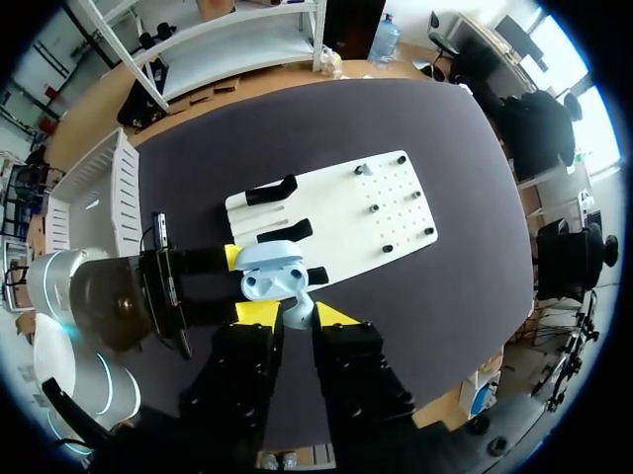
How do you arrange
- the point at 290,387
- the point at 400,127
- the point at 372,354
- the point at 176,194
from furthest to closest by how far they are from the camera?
1. the point at 400,127
2. the point at 176,194
3. the point at 290,387
4. the point at 372,354

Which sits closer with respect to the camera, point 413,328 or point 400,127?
point 413,328

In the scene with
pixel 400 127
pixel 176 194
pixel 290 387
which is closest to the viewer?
pixel 290 387

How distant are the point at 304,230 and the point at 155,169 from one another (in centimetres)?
29.3

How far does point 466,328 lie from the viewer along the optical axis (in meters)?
0.273

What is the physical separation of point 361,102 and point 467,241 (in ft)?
1.051

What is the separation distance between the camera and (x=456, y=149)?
31.8cm

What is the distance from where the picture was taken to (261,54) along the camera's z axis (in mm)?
1040

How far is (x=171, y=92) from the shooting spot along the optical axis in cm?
98.7

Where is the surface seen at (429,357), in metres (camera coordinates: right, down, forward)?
(0.219, 0.223, 0.266)

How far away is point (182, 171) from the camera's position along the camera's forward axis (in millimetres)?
297

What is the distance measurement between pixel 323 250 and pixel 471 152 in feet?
1.275

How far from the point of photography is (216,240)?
284 mm

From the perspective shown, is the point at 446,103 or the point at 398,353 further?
the point at 446,103

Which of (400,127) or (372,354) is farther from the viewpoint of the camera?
(400,127)

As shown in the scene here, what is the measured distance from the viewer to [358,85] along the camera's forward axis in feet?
1.083

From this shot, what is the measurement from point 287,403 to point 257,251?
0.291 metres

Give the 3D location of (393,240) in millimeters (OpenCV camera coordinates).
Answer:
(128, 14, 284)

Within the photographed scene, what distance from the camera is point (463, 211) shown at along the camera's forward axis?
11.83 inches

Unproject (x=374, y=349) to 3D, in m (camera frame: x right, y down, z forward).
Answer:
(0.027, 0.047, 0.069)

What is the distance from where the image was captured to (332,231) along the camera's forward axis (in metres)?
0.282

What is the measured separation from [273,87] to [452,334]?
150.8 cm

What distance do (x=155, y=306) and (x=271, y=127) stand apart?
0.983ft
